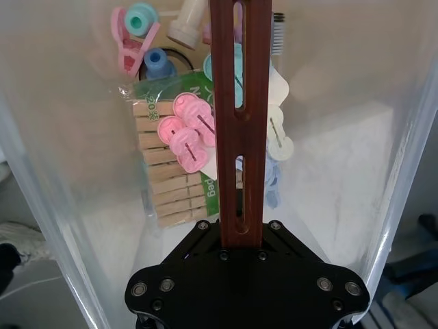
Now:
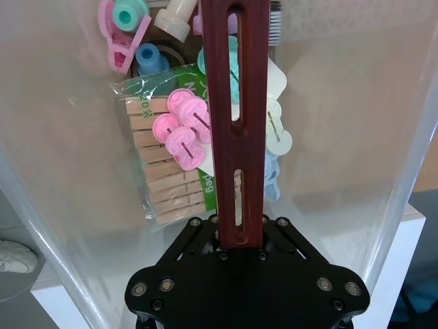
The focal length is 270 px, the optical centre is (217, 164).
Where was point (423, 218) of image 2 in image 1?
[393, 110]
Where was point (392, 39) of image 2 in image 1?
out of view
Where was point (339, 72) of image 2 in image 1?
out of view
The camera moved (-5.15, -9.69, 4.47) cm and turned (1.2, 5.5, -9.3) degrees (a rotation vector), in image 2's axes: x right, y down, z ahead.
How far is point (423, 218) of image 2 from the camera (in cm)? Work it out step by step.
Match in image 1: (393, 110)
Lens distortion: small
With the camera's turn undone = (393, 110) rotated by (-1.2, -5.5, 9.3) degrees = (363, 144)
Shift in y = 144 - 218 = -74 px
Pixels from centre = 144 - 164 = -20 px
Depth = (focal length * move down - pixels from centre * move ahead) / shift = (270 * (-9.69) - (-20) * 4.47) / (-74) = (-2616.3 - (-89.4)) / (-74) = -2526.9 / (-74) = 34.1 cm
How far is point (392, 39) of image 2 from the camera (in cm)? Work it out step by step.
Match in image 1: out of view, so can't triangulate
Estimated depth ≈ 25.4 cm
